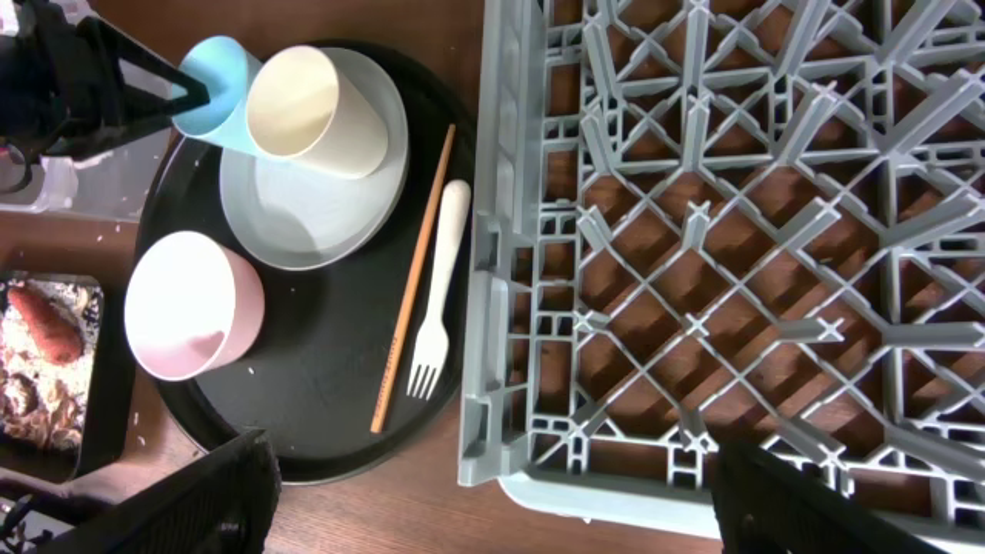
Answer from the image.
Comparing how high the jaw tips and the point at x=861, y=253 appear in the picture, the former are lower.
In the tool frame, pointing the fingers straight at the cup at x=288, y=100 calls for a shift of 148 millimeters to the left and 37 millimeters up.
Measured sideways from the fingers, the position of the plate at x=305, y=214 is 158 millimeters to the left.
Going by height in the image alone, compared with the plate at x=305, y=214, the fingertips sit lower.
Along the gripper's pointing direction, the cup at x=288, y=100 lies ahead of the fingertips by 310 millimeters.
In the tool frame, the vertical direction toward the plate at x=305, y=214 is down.
